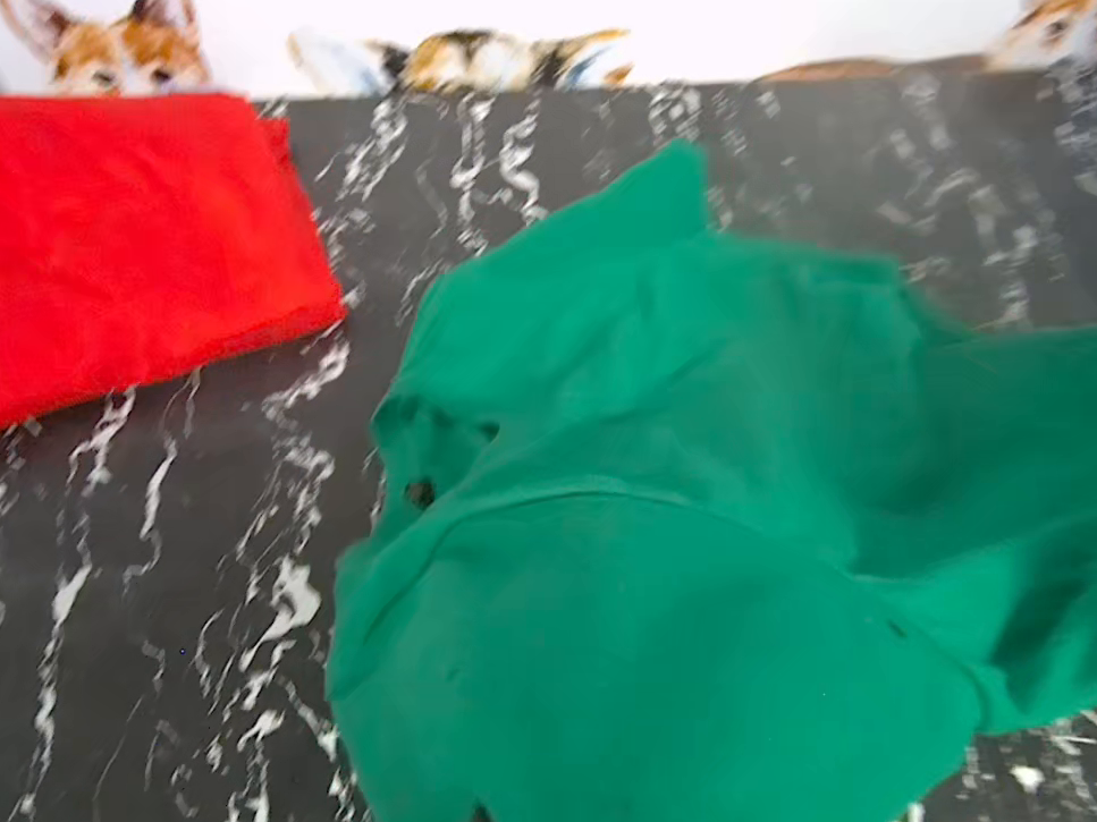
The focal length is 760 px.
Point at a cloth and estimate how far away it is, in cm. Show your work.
Position in the image: (104, 242)
Opposite edges: (62, 98), (145, 382)
Size in the image = √((145 − 62)² + (382 − 98)²) = 296 px
Real size ≈ 18.5 cm
Depth = focal length × real size ÷ size in the image = 760 × 18.5 ÷ 296 = 47.5 cm
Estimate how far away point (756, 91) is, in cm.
64.2
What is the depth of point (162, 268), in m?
0.474
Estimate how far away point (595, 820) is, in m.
0.075
